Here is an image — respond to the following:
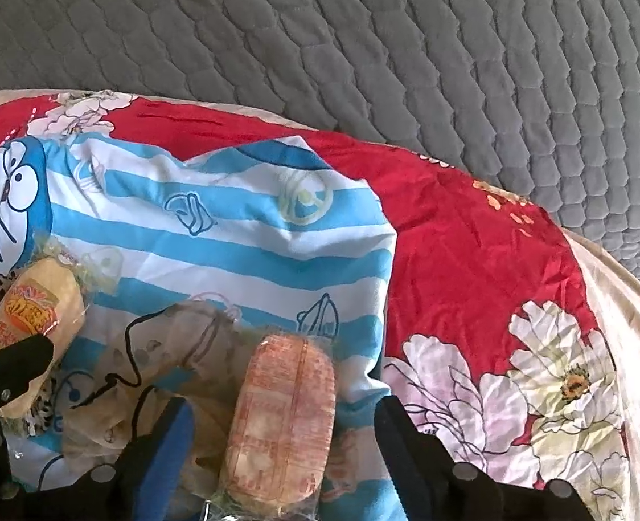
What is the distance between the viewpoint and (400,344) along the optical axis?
0.209 m

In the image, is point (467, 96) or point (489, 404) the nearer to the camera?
point (489, 404)

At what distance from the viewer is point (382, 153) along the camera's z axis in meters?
0.332

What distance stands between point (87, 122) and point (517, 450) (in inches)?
18.44

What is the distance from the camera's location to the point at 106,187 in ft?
0.681

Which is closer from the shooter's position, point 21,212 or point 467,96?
point 21,212

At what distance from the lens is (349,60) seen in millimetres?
364

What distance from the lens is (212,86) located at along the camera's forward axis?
1.268 feet

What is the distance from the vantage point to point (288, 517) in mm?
97

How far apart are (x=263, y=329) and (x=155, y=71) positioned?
0.381 metres

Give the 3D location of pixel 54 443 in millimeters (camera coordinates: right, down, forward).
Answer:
(-135, 89, 122)

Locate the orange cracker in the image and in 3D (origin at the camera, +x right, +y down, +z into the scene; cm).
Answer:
(279, 421), at (-1.4, 5.8, 11.7)

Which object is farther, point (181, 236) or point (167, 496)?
point (181, 236)

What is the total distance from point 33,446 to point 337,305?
186 mm

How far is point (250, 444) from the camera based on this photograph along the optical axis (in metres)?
0.107

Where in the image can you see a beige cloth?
(171, 358)

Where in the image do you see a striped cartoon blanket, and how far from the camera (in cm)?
(233, 256), 21.5 cm

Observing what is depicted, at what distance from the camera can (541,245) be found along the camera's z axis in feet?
0.997

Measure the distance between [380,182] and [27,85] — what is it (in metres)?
0.527

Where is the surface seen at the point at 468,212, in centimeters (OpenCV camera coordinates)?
(13.8, -4.7, 30.4)
